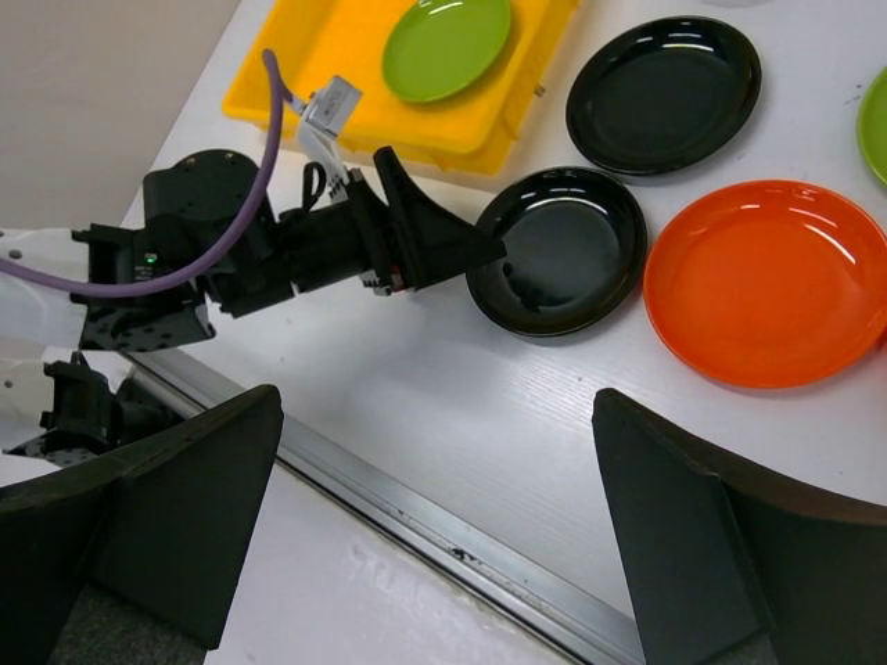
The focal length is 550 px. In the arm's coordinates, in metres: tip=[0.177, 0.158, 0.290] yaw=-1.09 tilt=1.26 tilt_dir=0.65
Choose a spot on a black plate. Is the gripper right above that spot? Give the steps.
Black plate: at (667, 93)
Going straight down, the gripper lands at: (625, 476)
Error right in the picture ≈ 0.066 m
Error up in the picture ≈ 0.305 m
Picture right, in the arm's axes = (cos(yaw), sin(yaw)) = (cos(-1.09), sin(-1.09)) = (0.462, -0.887)
Picture up, in the arm's axes = (-sin(yaw), cos(yaw)) = (0.887, 0.462)
Move = error right × picture right + error up × picture up = 0.066 × (0.462, -0.887) + 0.305 × (0.887, 0.462) = (0.301, 0.082) m
Target = tip + move = (0.177, 0.158) + (0.301, 0.082) = (0.478, 0.240) m
Length of the move = √(0.301² + 0.082²) = 0.312 m
Lined up (within 0.02 m)? 0.312 ≥ 0.02, so no
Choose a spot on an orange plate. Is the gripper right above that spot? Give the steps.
Orange plate: at (765, 280)
Going straight down, the gripper lands at: (625, 476)
Error right in the picture ≈ 0.109 m
Error up in the picture ≈ 0.128 m
Picture right, in the arm's axes = (cos(yaw), sin(yaw)) = (cos(-1.09), sin(-1.09)) = (0.462, -0.887)
Picture up, in the arm's axes = (-sin(yaw), cos(yaw)) = (0.887, 0.462)
Move = error right × picture right + error up × picture up = 0.109 × (0.462, -0.887) + 0.128 × (0.887, 0.462) = (0.164, -0.038) m
Target = tip + move = (0.177, 0.158) + (0.164, -0.038) = (0.341, 0.120) m
Length of the move = √(0.164² + (-0.038)²) = 0.168 m
Lined up (within 0.02 m)? 0.168 ≥ 0.02, so no
